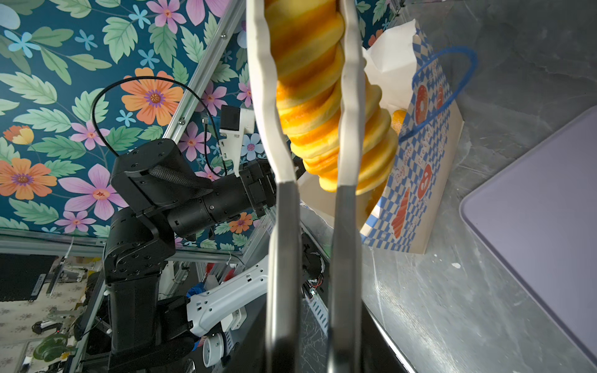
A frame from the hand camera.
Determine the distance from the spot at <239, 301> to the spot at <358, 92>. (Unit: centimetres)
48.7 centimetres
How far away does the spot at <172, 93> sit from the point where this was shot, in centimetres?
49.4 centimetres
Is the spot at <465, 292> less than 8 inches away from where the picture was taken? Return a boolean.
False
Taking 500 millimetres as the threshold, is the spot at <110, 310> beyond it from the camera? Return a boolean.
False
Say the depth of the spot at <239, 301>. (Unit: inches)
17.6 inches
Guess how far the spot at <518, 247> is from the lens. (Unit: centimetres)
34.3 centimetres
